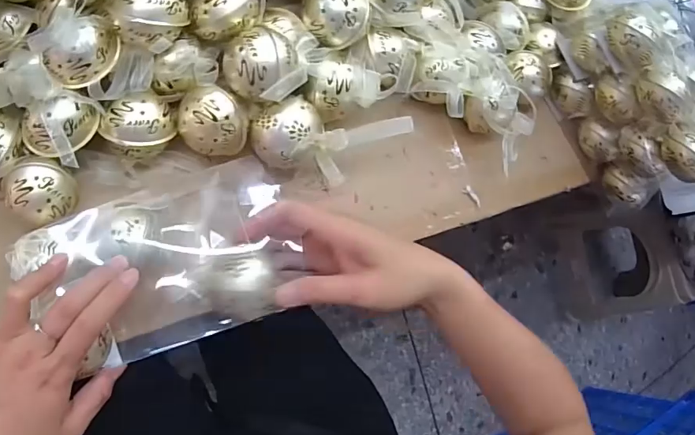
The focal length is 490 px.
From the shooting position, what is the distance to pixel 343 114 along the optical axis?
1.273 ft

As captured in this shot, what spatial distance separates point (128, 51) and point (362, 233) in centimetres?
21.7

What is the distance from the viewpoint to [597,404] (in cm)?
119.4

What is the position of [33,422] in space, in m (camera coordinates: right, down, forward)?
(-0.193, 0.124, 0.234)

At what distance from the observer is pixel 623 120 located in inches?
16.78

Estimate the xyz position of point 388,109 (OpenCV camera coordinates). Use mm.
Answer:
(39, -98, 433)

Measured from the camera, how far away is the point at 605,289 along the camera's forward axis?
1.346 m

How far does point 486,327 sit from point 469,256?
100.4 centimetres

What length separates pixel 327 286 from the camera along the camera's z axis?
32.9 centimetres

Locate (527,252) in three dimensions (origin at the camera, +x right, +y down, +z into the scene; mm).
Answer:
(550, 87, 1396)

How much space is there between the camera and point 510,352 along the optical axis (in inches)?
14.28

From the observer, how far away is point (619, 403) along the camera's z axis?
1.150 meters

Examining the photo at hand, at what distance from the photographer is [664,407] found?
1.048 m

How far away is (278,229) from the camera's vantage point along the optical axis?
0.338m
